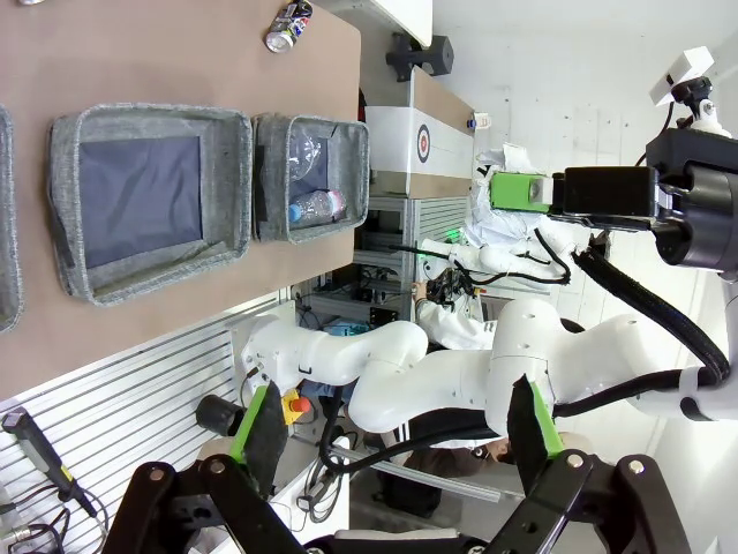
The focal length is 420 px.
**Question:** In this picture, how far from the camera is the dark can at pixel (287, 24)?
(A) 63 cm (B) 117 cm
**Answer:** A

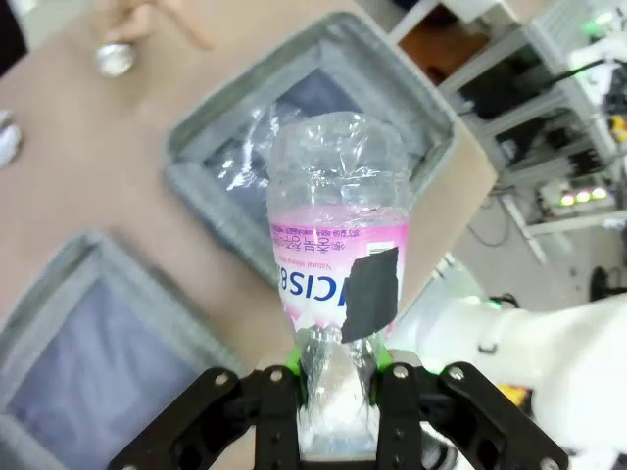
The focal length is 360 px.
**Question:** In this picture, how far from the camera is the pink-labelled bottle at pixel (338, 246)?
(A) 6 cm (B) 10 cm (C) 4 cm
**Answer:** B

